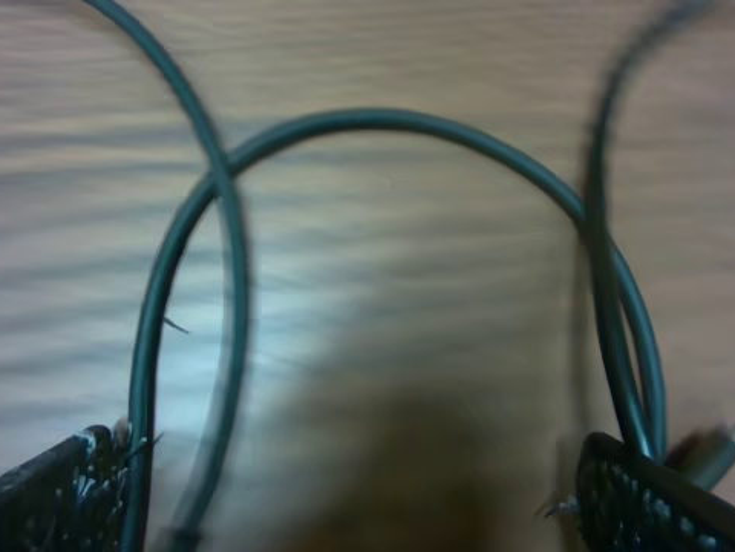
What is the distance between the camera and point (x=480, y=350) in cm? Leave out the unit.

11.2

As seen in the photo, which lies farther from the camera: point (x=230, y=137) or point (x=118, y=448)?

point (x=230, y=137)

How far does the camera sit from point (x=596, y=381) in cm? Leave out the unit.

11.4

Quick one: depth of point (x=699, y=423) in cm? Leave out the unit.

11.5

